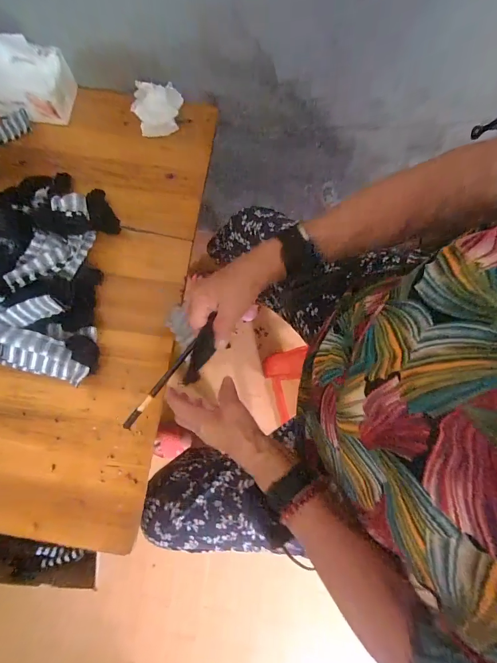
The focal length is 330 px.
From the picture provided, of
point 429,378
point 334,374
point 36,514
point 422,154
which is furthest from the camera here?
point 422,154

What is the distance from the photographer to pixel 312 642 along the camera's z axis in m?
0.895

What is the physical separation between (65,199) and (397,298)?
0.448m

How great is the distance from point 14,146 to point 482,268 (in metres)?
0.706

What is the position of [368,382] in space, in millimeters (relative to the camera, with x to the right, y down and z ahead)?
(102, 45, 285)

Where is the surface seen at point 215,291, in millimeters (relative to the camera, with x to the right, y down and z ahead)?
(-39, -45, 373)

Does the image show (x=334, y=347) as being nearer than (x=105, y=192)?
Yes

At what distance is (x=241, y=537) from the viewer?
17.27 inches

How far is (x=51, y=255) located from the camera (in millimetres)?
449

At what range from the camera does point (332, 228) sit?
1.140 ft

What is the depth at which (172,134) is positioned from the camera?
579 mm

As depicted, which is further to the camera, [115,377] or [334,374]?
[115,377]

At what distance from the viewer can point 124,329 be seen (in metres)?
0.510

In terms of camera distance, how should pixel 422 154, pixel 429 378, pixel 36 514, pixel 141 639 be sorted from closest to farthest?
pixel 429 378, pixel 36 514, pixel 422 154, pixel 141 639

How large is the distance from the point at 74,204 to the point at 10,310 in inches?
6.80

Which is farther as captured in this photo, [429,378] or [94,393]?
[94,393]

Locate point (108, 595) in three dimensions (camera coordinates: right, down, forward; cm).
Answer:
(-35.8, 67.3, 78.9)

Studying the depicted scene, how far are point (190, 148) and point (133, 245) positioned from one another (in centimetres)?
20.0

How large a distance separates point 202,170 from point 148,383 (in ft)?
1.222

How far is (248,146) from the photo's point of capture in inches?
27.33

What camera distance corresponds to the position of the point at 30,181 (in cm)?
54.7

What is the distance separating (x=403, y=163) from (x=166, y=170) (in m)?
0.466

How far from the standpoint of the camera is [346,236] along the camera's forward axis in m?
0.352
